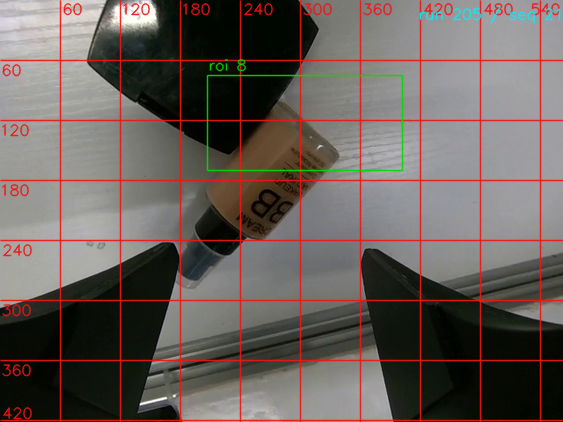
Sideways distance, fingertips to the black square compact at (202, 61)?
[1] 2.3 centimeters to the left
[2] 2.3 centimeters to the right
[1] 2.3 centimeters to the left
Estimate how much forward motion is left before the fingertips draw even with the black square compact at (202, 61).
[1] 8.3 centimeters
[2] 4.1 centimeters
[2] 4.1 centimeters
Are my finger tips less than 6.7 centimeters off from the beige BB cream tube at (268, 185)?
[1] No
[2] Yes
[2] Yes
